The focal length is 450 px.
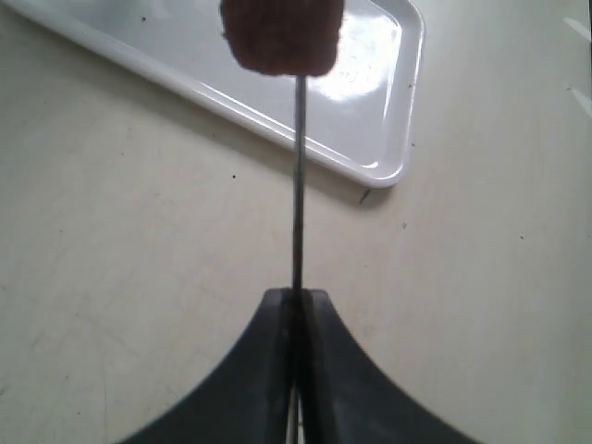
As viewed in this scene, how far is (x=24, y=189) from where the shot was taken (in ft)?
0.659

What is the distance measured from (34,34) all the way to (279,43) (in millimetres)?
200

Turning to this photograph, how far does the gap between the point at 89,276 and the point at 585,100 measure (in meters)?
0.486

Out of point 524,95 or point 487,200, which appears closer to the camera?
point 487,200

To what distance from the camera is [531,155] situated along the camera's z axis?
382 millimetres

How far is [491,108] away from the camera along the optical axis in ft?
1.262

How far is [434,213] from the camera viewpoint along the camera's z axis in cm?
30.5

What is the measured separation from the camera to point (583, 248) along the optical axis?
36.2 cm

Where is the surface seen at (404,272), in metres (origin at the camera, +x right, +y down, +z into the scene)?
(0.066, 0.043, 0.274)

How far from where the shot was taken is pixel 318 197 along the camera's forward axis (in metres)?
0.269

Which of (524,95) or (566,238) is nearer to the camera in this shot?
(566,238)

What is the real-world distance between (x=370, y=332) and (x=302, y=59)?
0.620 ft

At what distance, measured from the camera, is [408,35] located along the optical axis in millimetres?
369

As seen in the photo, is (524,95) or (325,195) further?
(524,95)

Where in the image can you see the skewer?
[299, 184]

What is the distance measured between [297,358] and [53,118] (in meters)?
0.179

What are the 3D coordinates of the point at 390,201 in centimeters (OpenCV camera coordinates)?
(6.2, 0.0, 29.3)

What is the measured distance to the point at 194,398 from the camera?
0.229 ft
